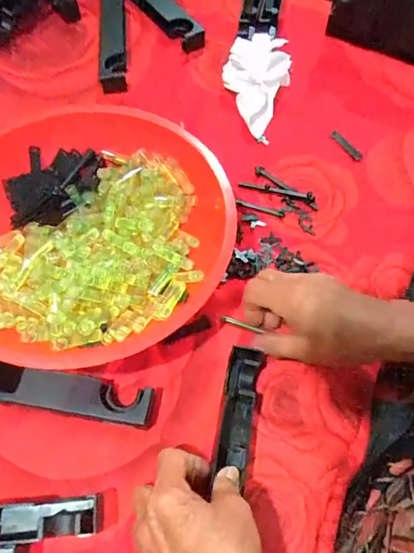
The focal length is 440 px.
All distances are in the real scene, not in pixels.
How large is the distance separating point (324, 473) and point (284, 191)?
0.269m

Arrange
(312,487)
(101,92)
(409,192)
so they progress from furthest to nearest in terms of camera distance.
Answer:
(101,92) > (409,192) > (312,487)

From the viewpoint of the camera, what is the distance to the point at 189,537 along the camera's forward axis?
0.806 ft

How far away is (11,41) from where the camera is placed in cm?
55.8

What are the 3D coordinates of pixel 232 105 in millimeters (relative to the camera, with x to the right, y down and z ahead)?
(30, -202, 517)

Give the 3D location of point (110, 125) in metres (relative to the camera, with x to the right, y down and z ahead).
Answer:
(-0.093, -0.146, 0.421)

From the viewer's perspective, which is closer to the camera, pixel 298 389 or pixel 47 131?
pixel 298 389

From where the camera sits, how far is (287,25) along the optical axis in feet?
1.943

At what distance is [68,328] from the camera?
1.144 feet

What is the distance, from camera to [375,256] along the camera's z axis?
1.424ft

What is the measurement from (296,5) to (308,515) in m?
0.631

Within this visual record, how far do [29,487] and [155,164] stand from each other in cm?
29.7

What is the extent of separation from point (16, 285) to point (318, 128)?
0.375 meters

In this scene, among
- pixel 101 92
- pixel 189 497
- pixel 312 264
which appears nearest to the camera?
pixel 189 497

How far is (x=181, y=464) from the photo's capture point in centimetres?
29.9

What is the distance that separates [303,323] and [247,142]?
0.249 meters

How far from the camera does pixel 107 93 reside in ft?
1.733

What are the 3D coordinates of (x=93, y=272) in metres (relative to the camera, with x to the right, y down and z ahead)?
(-0.096, -0.003, 0.366)

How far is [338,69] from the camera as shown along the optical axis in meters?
0.551

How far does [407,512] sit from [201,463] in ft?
0.456

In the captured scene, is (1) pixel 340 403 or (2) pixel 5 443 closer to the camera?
(2) pixel 5 443

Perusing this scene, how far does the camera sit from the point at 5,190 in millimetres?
420

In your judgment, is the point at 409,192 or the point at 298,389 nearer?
the point at 298,389
